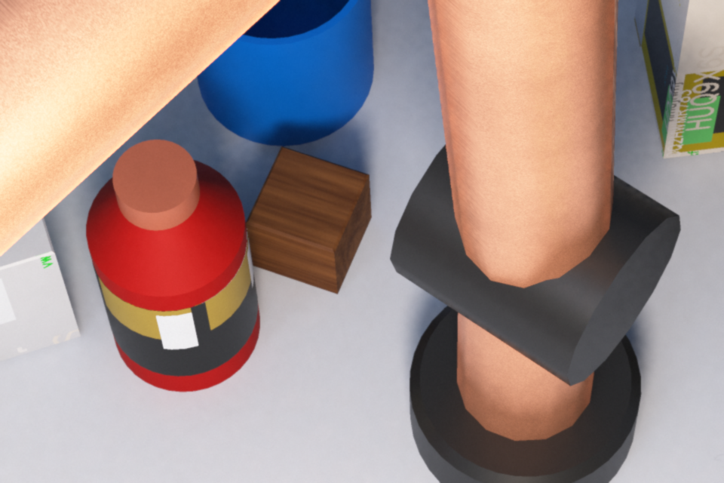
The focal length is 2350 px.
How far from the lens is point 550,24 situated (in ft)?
1.969

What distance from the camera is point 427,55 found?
3.269 ft

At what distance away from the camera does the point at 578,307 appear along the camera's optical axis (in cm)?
75.1

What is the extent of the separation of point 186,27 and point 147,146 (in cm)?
37.6

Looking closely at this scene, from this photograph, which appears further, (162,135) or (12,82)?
(162,135)

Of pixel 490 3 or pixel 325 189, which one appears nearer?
pixel 490 3

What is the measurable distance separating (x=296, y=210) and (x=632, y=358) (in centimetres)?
14.3

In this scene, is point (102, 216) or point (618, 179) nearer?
point (618, 179)

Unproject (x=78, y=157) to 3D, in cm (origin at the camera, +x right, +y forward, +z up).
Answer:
(-5.7, 46.9, 1.7)

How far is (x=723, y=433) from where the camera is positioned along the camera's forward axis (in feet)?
2.989

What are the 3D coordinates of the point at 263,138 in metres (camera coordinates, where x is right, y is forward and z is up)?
(-0.041, 0.974, 0.043)

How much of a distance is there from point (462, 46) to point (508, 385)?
0.237 meters

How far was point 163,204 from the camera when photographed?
2.716ft

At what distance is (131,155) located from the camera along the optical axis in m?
0.838

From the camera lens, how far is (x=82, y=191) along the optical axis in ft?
3.184

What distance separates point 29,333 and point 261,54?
0.468 ft

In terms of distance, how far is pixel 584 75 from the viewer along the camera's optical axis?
63.6cm

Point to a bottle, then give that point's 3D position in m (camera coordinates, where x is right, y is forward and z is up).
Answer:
(174, 268), at (-0.068, 0.847, -0.010)
